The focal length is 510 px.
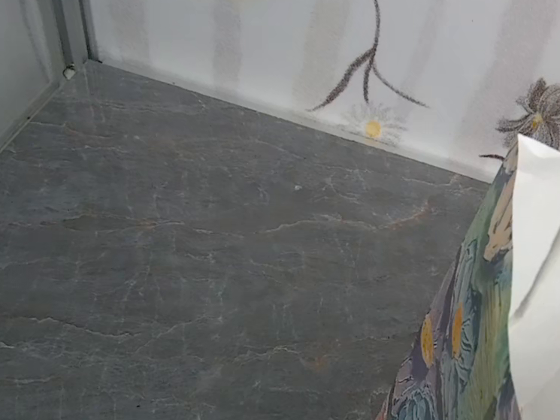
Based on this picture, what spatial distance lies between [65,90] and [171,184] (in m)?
0.142

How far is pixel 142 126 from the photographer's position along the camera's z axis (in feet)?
1.825

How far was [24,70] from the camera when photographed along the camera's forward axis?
593 mm

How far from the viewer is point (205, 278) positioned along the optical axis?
445 millimetres

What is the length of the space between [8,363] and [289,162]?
0.904 feet

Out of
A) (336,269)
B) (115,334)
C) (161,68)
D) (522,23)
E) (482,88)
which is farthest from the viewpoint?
(161,68)

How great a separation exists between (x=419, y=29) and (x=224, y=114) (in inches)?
8.76

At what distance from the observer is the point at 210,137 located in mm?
558

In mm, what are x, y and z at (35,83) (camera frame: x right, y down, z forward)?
(-220, -112, 609)

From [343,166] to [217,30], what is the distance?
0.610ft

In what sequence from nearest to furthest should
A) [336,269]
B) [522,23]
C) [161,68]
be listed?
[336,269] → [522,23] → [161,68]

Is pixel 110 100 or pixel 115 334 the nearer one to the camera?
pixel 115 334

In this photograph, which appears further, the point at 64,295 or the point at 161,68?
the point at 161,68

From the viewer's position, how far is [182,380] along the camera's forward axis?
385mm

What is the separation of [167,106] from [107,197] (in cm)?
12.9

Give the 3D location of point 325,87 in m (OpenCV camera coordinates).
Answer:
(0.056, -0.130, 0.603)

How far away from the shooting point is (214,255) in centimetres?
46.2

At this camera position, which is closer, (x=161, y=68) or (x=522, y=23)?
(x=522, y=23)

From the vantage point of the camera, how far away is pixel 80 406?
37.1 cm

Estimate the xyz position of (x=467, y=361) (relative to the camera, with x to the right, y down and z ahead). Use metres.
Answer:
(0.056, 0.043, 0.141)

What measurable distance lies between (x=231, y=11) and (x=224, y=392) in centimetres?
36.9

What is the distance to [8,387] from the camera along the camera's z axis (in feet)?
1.241

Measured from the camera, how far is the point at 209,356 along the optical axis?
0.398 metres
